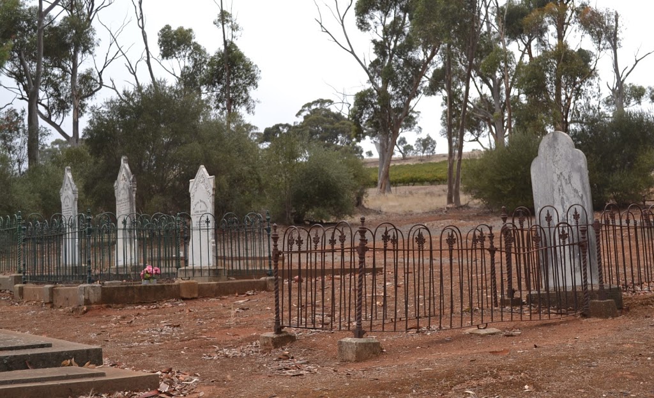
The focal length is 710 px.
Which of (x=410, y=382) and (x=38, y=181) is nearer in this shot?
(x=410, y=382)

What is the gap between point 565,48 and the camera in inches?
1378

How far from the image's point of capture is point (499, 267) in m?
16.2

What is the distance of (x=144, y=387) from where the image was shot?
20.5ft

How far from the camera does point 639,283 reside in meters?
11.2

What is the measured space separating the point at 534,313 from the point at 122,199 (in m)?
11.9

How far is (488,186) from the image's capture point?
31.6m

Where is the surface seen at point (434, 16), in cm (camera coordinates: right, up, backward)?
(577, 976, -3822)

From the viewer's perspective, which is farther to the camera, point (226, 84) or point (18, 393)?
point (226, 84)

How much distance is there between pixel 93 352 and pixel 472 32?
34.0 m

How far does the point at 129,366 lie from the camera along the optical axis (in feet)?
26.0

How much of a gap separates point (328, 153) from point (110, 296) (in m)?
23.2

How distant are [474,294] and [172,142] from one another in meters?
22.9

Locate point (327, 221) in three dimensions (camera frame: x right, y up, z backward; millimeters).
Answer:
(15, -1111, -34438)

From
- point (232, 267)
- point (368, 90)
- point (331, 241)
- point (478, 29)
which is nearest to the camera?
point (331, 241)

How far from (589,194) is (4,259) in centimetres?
1570

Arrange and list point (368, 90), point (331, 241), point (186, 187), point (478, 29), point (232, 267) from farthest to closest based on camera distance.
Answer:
point (368, 90) > point (478, 29) > point (186, 187) > point (232, 267) > point (331, 241)

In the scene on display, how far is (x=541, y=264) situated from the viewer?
10180mm

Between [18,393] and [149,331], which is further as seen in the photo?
[149,331]

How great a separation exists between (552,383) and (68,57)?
150ft

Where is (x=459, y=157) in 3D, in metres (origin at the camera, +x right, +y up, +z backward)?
(7.24, 2.27, -38.94)

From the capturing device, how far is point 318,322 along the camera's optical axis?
998 cm

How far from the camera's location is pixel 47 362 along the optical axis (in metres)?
6.84
